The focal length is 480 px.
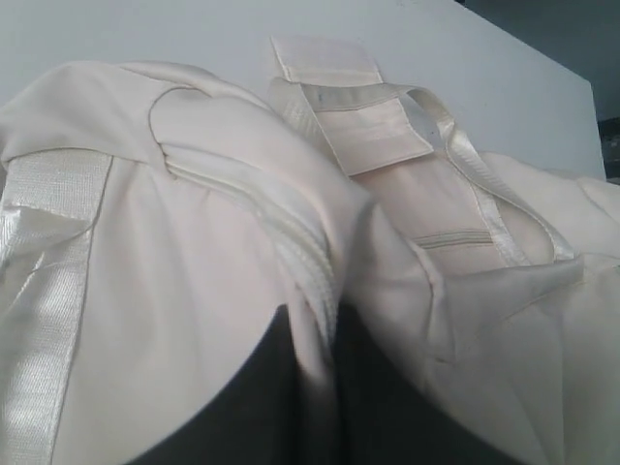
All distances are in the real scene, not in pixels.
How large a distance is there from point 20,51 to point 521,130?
0.510 metres

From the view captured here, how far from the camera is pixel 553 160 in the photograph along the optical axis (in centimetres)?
60.0

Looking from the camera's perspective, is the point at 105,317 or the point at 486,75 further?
the point at 486,75

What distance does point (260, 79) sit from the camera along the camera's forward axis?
343 mm

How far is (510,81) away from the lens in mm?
578

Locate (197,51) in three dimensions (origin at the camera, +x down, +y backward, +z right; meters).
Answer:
(-0.105, -0.317, -0.073)

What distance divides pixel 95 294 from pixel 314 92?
0.213 metres

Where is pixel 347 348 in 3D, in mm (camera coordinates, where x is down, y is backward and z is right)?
(26, -92, 7)

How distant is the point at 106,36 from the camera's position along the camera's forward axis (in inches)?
11.03

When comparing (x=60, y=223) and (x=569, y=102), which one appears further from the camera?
(x=569, y=102)

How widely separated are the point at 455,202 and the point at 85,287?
26.9 centimetres

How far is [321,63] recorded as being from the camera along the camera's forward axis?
0.373m

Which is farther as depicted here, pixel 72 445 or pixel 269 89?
pixel 269 89

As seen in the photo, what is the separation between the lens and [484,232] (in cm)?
36.4

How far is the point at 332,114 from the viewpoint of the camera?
13.94 inches

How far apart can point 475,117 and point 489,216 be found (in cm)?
16.8

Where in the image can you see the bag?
[195, 252]

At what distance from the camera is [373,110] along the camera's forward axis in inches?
14.68
